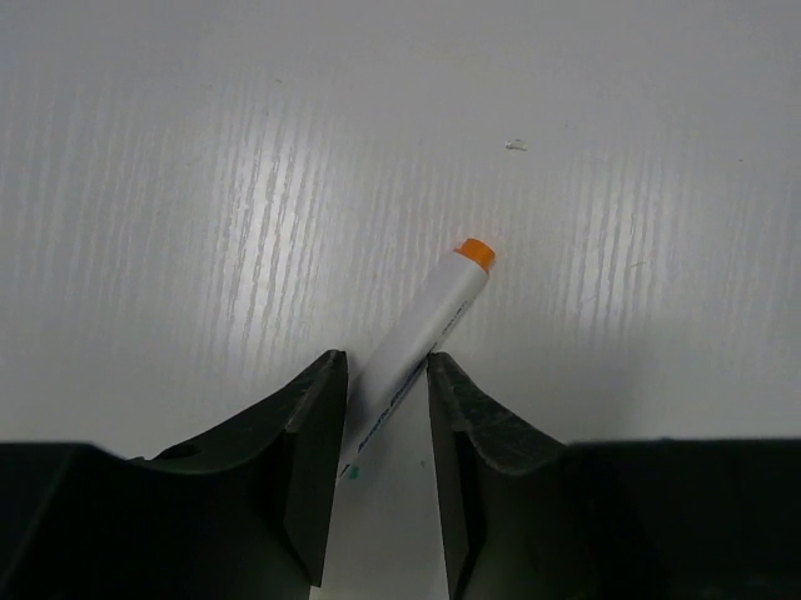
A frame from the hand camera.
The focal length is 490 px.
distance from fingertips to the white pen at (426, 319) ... 18 mm
